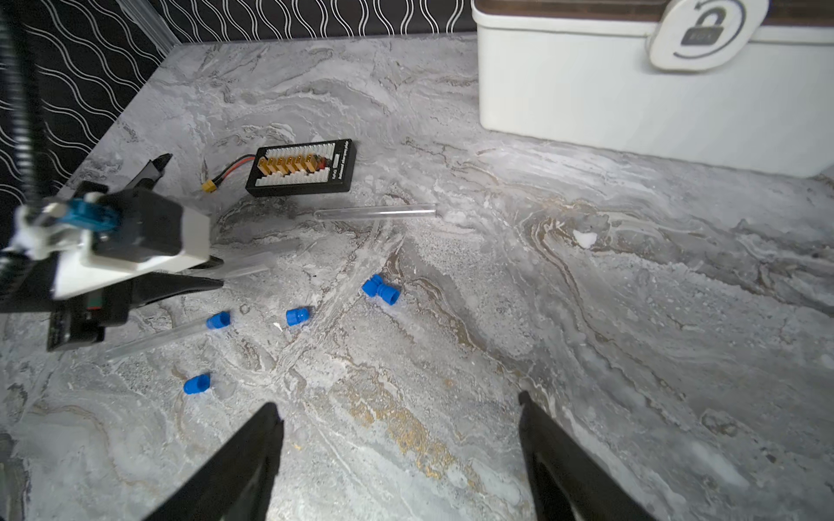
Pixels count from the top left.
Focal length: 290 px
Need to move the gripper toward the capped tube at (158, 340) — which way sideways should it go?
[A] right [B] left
[B]
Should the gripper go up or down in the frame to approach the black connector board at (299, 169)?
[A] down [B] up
[B]
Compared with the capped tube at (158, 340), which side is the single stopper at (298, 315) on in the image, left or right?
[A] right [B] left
[A]
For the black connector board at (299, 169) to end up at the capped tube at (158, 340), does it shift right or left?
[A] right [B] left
[B]
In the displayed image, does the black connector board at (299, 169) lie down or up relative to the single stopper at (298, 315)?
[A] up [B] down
[A]
